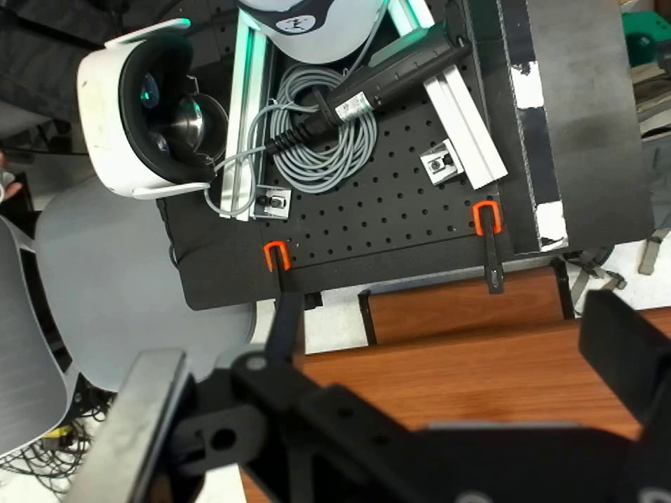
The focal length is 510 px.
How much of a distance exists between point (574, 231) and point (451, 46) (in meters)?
0.246

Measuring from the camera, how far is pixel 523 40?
556 millimetres

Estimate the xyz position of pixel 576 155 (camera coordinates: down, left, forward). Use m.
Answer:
(-0.107, -0.267, 0.557)

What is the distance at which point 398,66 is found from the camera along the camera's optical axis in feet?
1.799

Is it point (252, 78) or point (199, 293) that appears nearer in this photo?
point (252, 78)

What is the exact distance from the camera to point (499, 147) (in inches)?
22.78

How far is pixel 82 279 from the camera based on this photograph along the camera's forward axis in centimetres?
92.4

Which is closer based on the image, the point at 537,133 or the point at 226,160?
the point at 537,133

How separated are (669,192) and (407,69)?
0.699 m

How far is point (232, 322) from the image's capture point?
858 mm

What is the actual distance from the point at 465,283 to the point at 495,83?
0.511 m

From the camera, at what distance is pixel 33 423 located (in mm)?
987

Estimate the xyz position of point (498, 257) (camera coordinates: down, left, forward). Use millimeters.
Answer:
(7, -192, 594)

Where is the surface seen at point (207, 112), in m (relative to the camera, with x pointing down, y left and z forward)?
(-0.180, 0.165, 0.672)

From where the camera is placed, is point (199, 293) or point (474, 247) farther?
point (199, 293)

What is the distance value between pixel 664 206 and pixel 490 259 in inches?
24.53

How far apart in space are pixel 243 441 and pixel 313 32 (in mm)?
493

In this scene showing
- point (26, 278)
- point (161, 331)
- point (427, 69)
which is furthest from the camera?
point (26, 278)

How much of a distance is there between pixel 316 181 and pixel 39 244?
589 mm

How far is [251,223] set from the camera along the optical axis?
0.697 m

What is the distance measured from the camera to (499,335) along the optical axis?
617mm

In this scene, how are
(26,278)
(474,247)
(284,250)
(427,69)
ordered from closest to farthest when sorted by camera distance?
(427,69), (474,247), (284,250), (26,278)

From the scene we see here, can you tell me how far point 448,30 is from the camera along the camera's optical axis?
55.6cm
